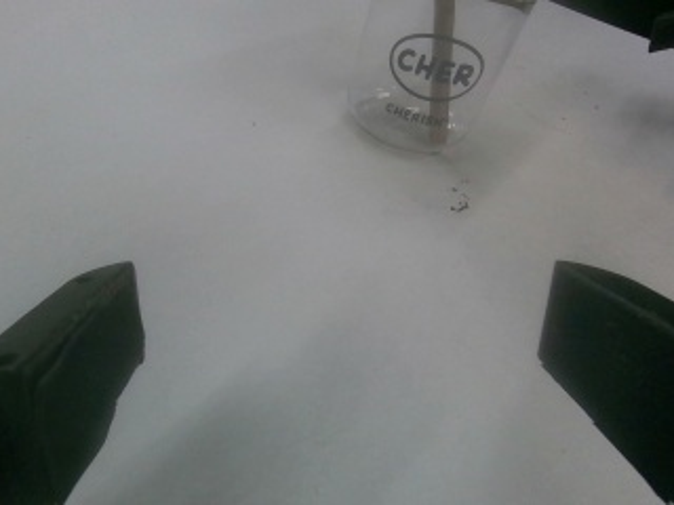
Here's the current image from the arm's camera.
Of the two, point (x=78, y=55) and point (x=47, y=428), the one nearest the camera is point (x=47, y=428).
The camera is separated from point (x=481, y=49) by 21.1 centimetres.
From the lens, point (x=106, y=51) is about 26.3 centimetres away.
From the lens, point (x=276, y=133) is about 24.1 centimetres away.
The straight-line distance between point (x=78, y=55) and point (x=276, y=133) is 13.1 centimetres.
